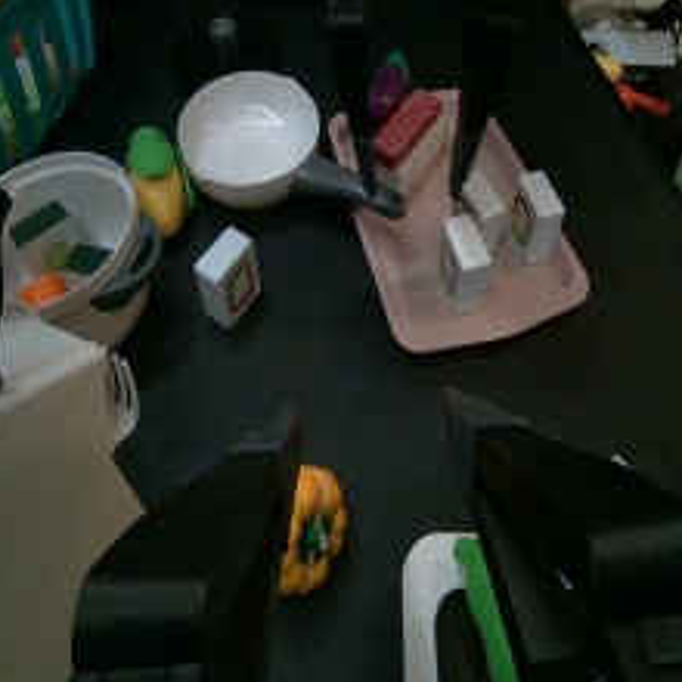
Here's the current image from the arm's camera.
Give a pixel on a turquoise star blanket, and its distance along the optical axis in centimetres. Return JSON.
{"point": null, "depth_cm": null}
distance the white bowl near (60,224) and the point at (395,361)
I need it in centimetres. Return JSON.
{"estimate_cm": 24.9}
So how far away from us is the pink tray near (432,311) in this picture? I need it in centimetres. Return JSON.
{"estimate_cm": 34.6}
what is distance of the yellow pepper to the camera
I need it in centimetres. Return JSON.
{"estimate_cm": 24.1}
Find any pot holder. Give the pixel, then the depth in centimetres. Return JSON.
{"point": null, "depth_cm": null}
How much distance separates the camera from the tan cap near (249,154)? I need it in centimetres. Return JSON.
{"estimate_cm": null}
